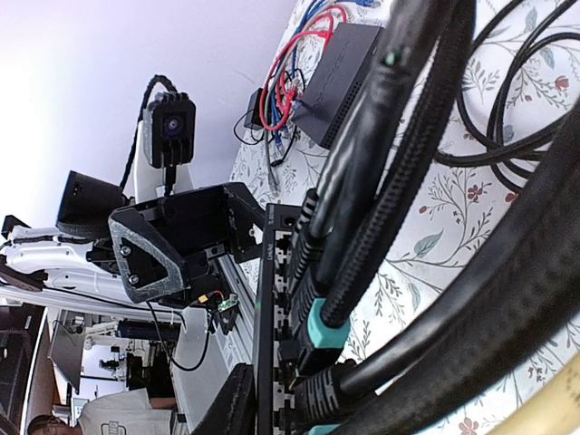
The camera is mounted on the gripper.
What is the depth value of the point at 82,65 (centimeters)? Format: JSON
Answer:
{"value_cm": 48.7}
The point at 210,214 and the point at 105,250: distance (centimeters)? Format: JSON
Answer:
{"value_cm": 16.1}
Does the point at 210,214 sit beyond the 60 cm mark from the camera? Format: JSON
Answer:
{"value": false}
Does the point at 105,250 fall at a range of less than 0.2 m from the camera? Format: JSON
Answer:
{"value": false}
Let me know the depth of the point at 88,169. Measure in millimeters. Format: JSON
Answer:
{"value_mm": 582}
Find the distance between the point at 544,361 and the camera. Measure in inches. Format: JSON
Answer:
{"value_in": 5.3}
